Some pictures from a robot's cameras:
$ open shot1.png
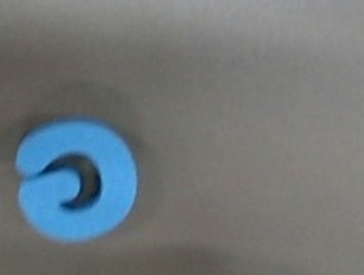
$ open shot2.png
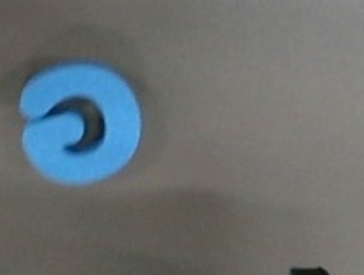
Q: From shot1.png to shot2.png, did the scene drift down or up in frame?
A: Up
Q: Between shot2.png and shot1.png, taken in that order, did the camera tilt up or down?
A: Up
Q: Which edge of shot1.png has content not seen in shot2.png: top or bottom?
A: Top
